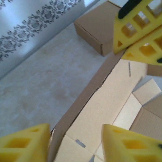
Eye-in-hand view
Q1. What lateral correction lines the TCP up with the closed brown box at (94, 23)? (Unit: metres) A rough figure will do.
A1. Close to 0.06 m to the right.

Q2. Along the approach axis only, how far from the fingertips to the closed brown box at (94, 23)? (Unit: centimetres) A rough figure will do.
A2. It's 40 cm.

